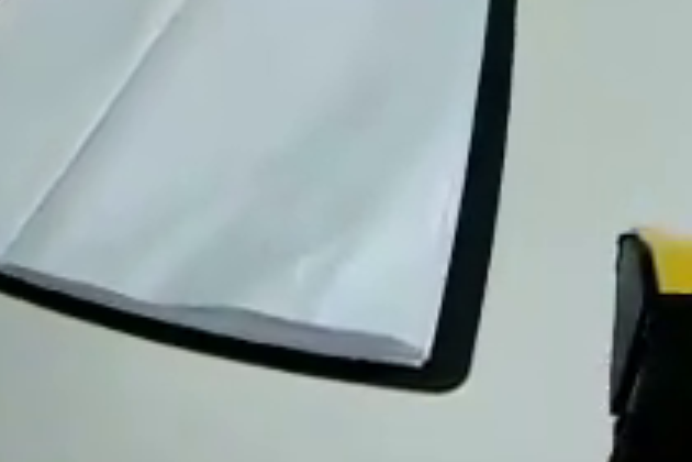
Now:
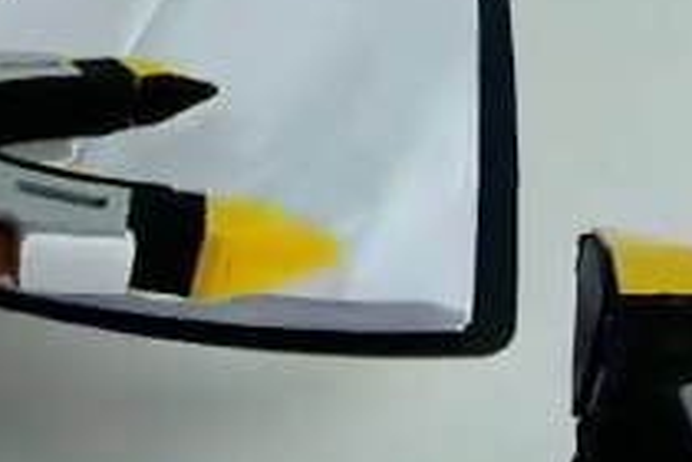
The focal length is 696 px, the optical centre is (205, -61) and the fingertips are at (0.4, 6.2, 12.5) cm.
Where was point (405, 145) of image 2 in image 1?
[393, 178]
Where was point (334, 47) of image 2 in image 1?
[339, 75]
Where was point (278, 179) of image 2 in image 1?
[269, 198]
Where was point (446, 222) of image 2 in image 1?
[420, 258]
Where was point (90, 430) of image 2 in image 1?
[67, 415]
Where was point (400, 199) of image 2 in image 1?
[380, 231]
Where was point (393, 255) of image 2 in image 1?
[365, 285]
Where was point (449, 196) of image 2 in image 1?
[427, 233]
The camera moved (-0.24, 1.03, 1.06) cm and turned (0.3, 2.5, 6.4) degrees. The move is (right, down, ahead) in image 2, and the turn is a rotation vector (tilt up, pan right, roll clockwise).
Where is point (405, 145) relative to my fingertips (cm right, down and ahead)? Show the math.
Same point in image 1: (393, 178)
Lens distortion: too large to triangulate
Estimated depth ~ 25.9 cm
Right of the camera ~ 7.9 cm
Down from the camera ~ 8.1 cm
From the fingertips = (right, down, depth) - fingertips = (7.9, 8.1, 25.9) - (0.4, 6.2, 12.5) = (7.5, 1.9, 13.4) cm
Between the fingers? no
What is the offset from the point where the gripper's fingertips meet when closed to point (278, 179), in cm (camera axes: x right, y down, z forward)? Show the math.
Same point in image 1: (269, 198)
Lens distortion: too large to triangulate
Estimated depth ~ 27.0 cm
Right of the camera ~ 3.0 cm
Down from the camera ~ 9.7 cm
From the fingertips = (right, down, depth) - fingertips = (3.0, 9.7, 27.0) - (0.4, 6.2, 12.5) = (2.6, 3.5, 14.5) cm
Between the fingers? no
